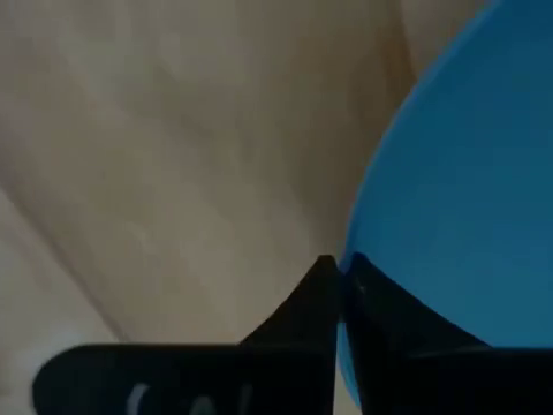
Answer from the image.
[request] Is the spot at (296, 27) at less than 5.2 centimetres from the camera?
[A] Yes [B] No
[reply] B
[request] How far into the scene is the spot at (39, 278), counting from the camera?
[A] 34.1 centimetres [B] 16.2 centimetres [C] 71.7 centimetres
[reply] B
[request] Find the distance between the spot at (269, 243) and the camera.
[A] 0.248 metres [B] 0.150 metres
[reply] B
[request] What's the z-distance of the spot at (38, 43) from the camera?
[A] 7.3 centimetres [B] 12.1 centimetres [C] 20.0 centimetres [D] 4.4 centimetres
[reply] B
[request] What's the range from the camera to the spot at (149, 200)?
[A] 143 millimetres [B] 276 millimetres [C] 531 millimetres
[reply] A
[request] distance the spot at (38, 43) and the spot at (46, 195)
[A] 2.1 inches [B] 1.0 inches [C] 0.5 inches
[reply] A
